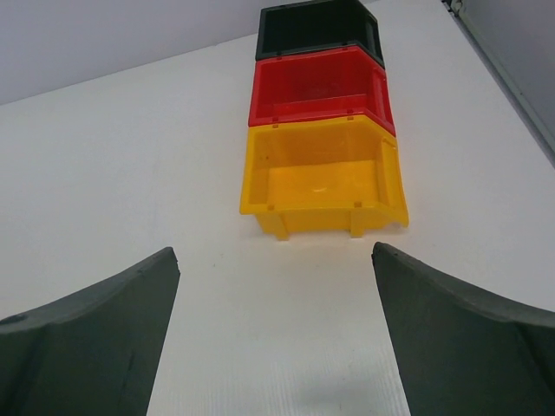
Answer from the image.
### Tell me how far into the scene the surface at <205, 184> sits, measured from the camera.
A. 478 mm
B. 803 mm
A.

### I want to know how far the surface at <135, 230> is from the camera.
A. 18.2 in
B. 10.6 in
A.

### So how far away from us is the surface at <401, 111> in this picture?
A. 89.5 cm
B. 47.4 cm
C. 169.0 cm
B.

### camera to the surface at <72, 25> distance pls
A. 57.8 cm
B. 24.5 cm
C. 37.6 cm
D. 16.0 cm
A.

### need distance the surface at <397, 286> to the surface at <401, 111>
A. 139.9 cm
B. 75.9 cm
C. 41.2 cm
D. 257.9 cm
C.

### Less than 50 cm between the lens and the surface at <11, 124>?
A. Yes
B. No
B.

